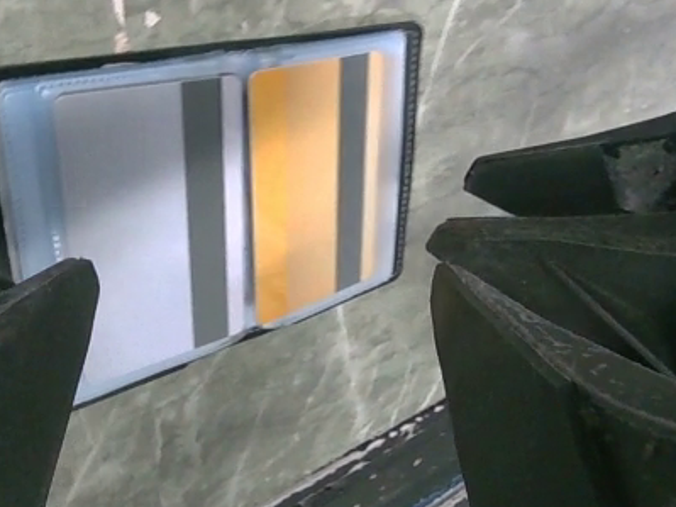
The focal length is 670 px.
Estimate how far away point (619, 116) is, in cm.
35.6
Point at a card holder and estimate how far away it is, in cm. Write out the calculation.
Location: (227, 180)
Opposite edges: (147, 53), (180, 365)
Size in the image = sqrt((180 - 147)**2 + (365 - 53)**2) = 314 px
Real size ~ 9.7 cm
Distance = focal length * real size / size in the image = 670 * 9.7 / 314 = 20.7 cm
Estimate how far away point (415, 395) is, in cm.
31.8
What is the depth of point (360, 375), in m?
0.286
